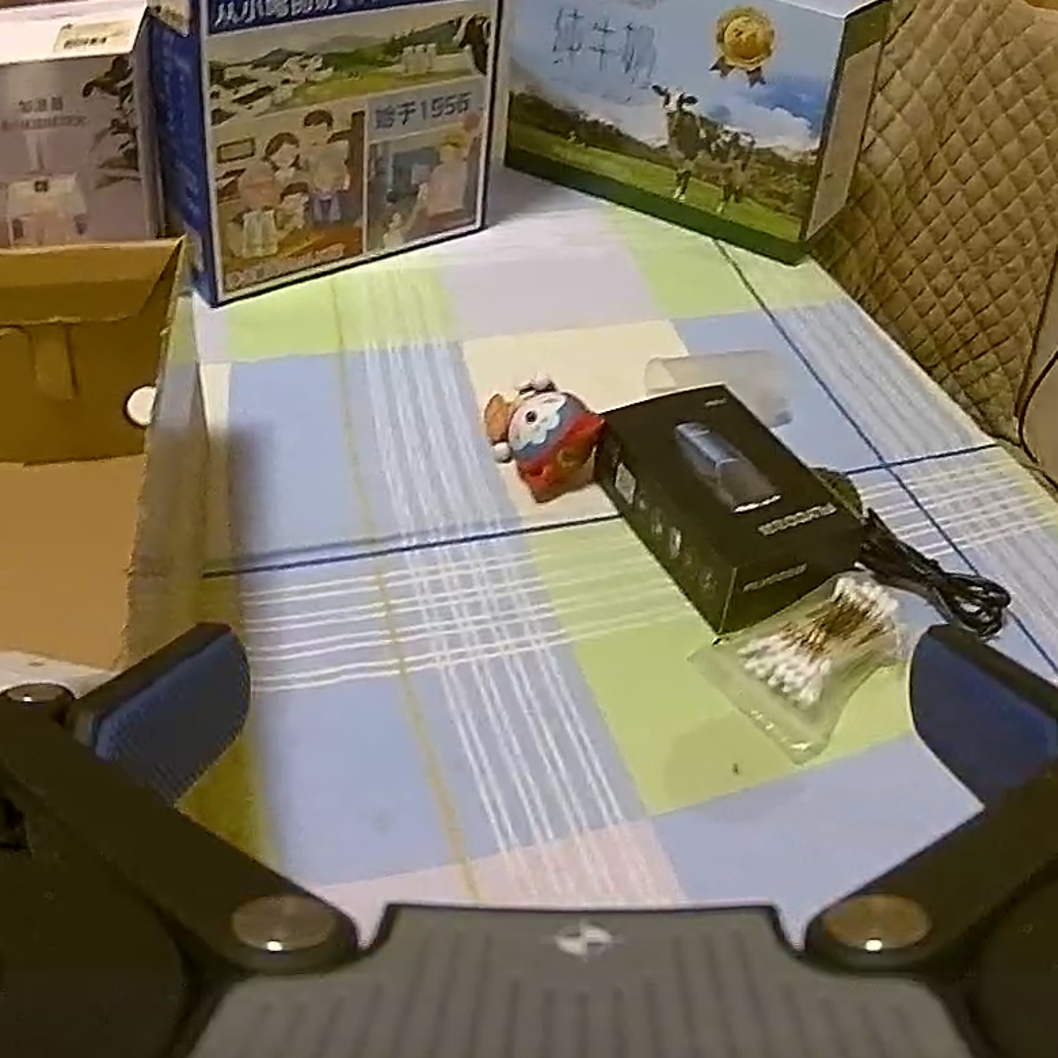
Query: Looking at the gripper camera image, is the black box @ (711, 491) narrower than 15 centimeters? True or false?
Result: True.
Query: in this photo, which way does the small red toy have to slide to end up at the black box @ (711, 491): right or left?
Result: Right.
